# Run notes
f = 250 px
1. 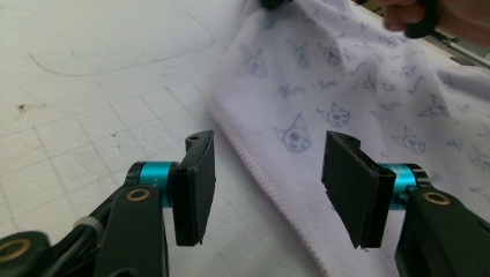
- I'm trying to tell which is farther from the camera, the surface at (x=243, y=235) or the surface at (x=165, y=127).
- the surface at (x=165, y=127)
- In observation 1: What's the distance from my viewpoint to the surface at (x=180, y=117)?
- 164mm
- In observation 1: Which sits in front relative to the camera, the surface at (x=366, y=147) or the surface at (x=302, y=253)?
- the surface at (x=302, y=253)
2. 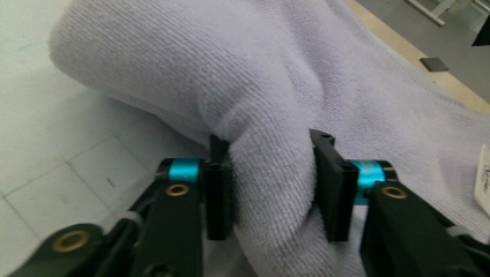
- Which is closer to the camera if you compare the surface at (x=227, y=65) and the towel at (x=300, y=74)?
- the surface at (x=227, y=65)
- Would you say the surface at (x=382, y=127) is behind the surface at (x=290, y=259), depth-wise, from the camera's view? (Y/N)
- Y
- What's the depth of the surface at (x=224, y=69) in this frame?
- 72mm
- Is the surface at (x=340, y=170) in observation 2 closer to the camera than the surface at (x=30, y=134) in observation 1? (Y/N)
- Y
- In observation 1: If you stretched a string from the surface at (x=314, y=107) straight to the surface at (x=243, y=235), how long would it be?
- 118mm
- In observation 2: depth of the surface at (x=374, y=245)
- 67mm
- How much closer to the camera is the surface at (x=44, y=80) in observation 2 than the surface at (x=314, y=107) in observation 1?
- 89mm
